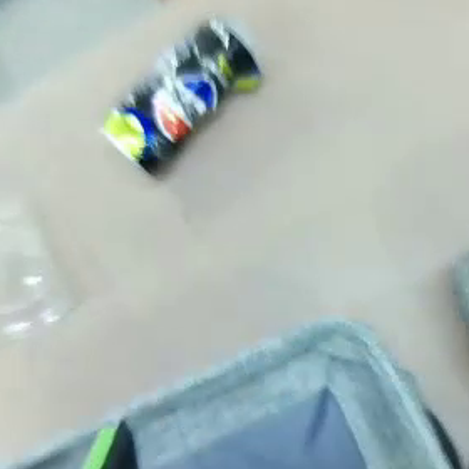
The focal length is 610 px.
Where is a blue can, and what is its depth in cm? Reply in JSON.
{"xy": [181, 101], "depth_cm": 37.6}
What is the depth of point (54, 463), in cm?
35.4
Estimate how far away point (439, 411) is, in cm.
36.1
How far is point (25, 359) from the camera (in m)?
0.42
